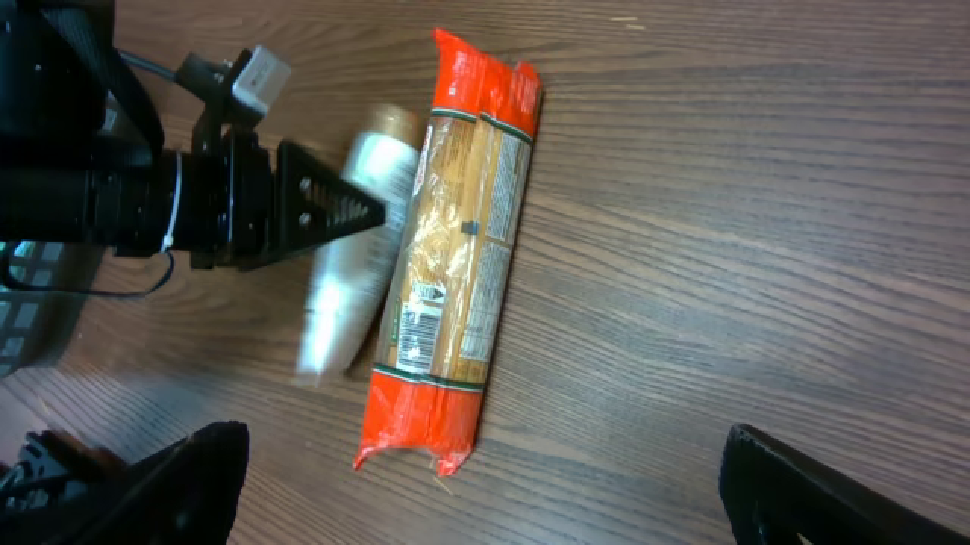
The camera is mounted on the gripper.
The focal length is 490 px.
[request] In a sideways sweep starting at the far left edge of the camera view, does the gripper line up with the barcode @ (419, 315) before or after its current spot? Answer in JSON.
[reply] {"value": "before"}
[request] From the camera's point of view, which way should the gripper move to reach the barcode, left or right? Answer in JSON.
[reply] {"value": "left"}
